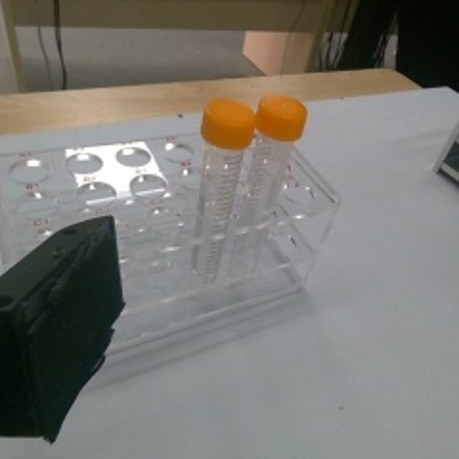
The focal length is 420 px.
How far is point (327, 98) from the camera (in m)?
0.518
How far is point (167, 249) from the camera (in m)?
0.177
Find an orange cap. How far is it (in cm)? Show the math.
Position in the image: (226, 129)
Edge pixels: (203, 124), (253, 124)
Size in pixels = 253 − 203 = 50 px
Actual size ≈ 1.9 cm
Depth = focal length × actual size ÷ size in pixels = 420 × 1.9 ÷ 50 = 16.0 cm
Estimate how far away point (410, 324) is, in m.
0.258
